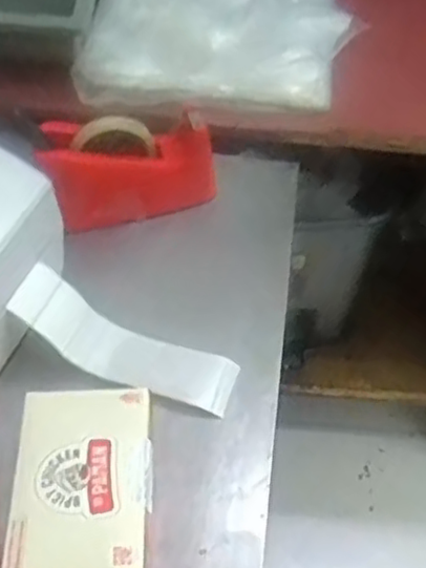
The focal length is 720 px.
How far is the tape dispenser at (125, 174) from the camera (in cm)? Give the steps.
Endpoints: (37, 164), (211, 141)
Physical size ≈ 19.7 cm
Size in pixels = sqrt((211 - 37)^2 + (164 - 141)^2) = 176 px
Distance from the camera = focal length * physical size / size in pixels = 720 * 19.7 / 176 = 80.6 cm
